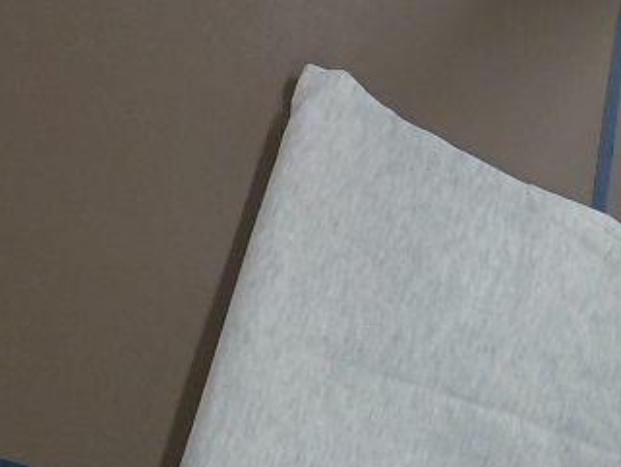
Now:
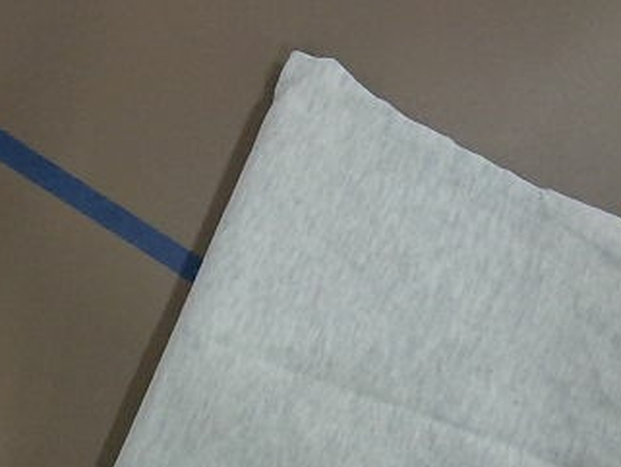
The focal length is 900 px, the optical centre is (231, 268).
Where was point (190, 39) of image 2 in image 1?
[160, 302]
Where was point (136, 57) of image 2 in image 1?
[112, 339]
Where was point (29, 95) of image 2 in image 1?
[16, 417]
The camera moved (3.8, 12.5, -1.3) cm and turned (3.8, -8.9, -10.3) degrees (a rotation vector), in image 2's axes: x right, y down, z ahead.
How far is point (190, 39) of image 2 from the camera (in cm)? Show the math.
Same point in image 1: (160, 302)
Lens distortion: small
Without the rotation = (160, 302) rotated by (-3.8, 8.9, 10.3) degrees = (289, 361)
Shift in y = 361 - 39 = 322 px
Pixels from centre = 361 - 268 = 93 px
Depth = (focal length · move down - pixels from centre · move ahead) / shift = (900 · 12.5 - 93 · (-1.3)) / 322 = (11250 - (-120.9)) / 322 = 11370.9 / 322 = 35.3 cm
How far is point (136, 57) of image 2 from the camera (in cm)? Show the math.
Same point in image 1: (112, 339)
Lens distortion: small
Without the rotation = (112, 339) rotated by (-3.8, 8.9, 10.3) degrees = (235, 388)
Shift in y = 388 - 57 = 331 px
Pixels from centre = 388 - 268 = 120 px
Depth = (focal length · move down - pixels from centre · move ahead) / shift = (900 · 12.5 - 120 · (-1.3)) / 331 = (11250 - (-156)) / 331 = 11406 / 331 = 34.5 cm
